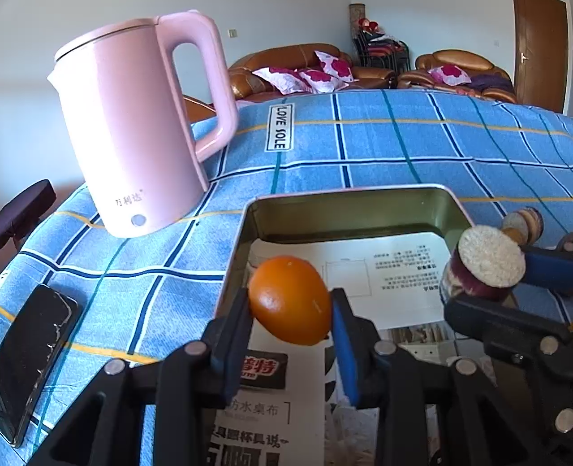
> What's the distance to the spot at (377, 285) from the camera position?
roughly 7.0 inches
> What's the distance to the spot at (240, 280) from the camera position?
roughly 6.7 inches
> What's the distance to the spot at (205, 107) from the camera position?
roughly 39.2 inches
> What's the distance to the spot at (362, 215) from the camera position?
roughly 7.9 inches
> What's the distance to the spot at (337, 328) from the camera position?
roughly 3.8 inches
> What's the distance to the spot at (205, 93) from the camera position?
roughly 87.0 inches
